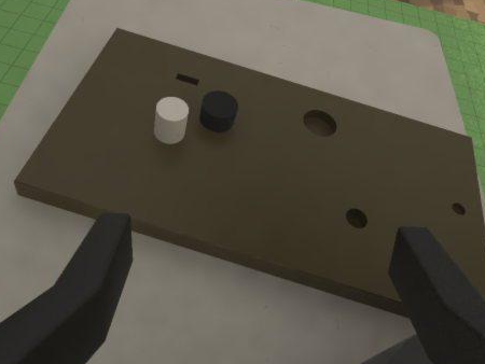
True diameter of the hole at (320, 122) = 1.8 centimetres
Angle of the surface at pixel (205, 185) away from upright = 90°
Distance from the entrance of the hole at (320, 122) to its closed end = 0.6 centimetres
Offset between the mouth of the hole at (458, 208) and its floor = 0.3 centimetres
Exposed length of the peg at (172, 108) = 1.7 centimetres
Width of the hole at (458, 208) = 0.7 centimetres
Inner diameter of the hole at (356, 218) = 1.0 centimetres
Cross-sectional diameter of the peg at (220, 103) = 1.8 centimetres
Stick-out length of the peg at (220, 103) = 1.1 centimetres
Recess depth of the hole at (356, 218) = 0.7 centimetres
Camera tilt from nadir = 36°
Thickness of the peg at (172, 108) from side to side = 1.5 centimetres
